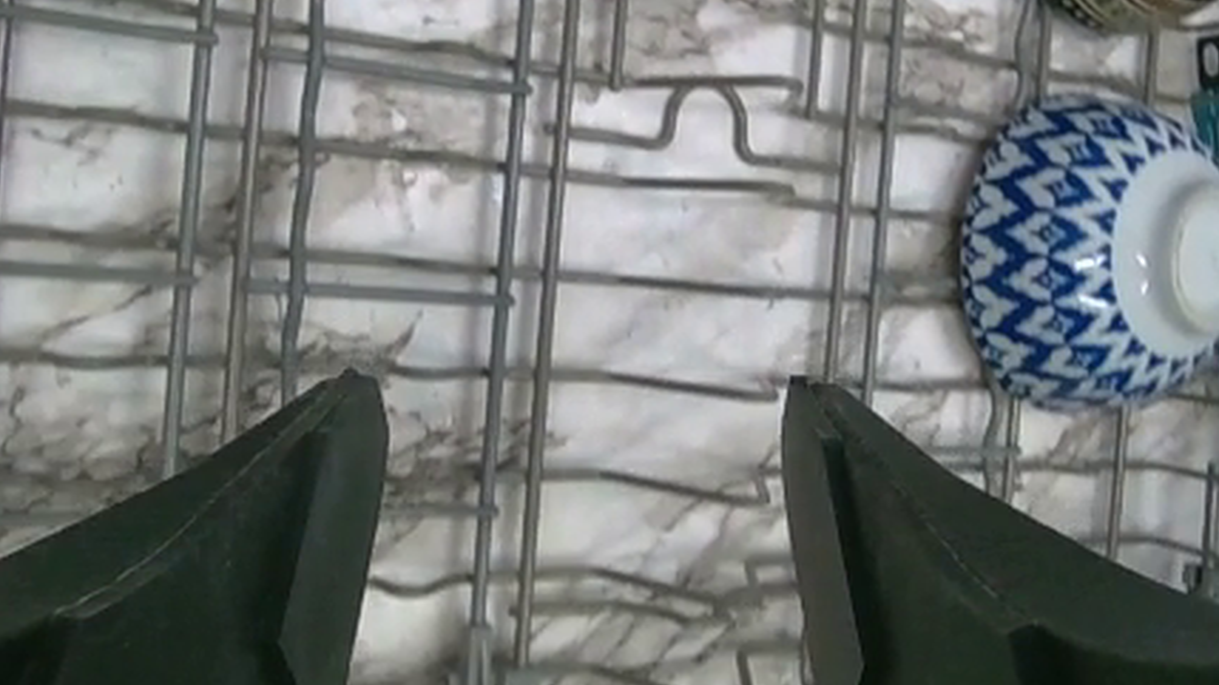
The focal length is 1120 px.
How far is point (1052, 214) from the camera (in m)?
0.359
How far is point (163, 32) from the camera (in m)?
0.269
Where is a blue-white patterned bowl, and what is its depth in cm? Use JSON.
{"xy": [1112, 245], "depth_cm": 35.3}
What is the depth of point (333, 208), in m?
0.298
